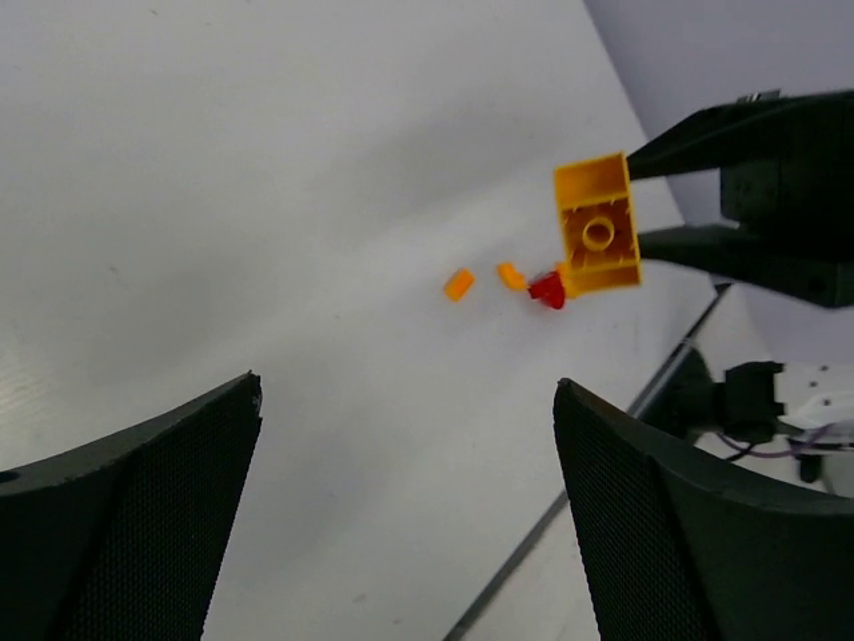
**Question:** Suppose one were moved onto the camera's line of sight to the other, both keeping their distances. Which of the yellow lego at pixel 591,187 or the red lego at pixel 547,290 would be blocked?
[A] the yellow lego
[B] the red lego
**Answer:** [B]

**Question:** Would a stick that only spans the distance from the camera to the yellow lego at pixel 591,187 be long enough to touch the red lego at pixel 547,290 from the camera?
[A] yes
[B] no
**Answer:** [B]

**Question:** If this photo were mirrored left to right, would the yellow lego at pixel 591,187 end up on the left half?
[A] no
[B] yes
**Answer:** [B]

